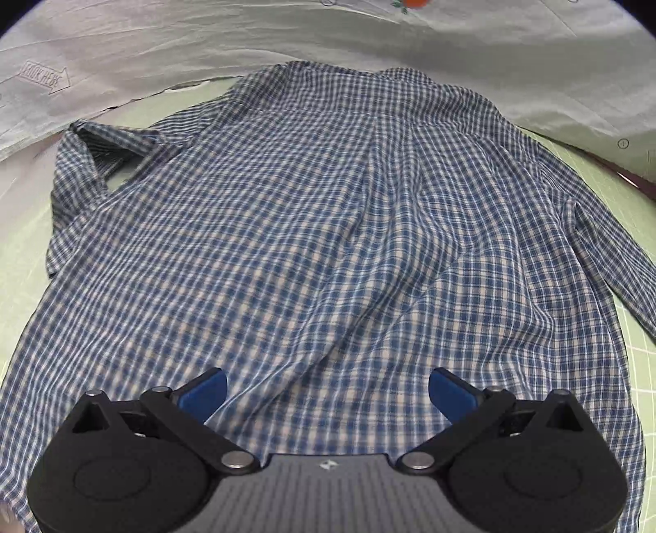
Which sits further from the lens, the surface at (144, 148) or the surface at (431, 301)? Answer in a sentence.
When the surface at (431, 301) and the surface at (144, 148) are compared by camera distance, the farther is the surface at (144, 148).
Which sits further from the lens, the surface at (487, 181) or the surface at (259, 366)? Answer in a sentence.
When the surface at (259, 366) and the surface at (487, 181) are compared by camera distance, the farther is the surface at (487, 181).
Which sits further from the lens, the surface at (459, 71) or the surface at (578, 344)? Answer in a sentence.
When the surface at (578, 344) and the surface at (459, 71) are compared by camera distance, the farther is the surface at (459, 71).
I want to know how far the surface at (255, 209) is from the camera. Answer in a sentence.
Measured from the camera, the surface at (255, 209) is 241 mm away.
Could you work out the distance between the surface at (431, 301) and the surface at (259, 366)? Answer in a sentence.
distance from the surface at (431, 301) to the surface at (259, 366) is roughly 118 mm
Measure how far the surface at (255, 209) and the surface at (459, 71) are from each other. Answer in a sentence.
distance from the surface at (255, 209) to the surface at (459, 71) is roughly 443 mm
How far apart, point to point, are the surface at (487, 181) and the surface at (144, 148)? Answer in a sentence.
The vector from the surface at (487, 181) to the surface at (144, 148) has a length of 370 mm.
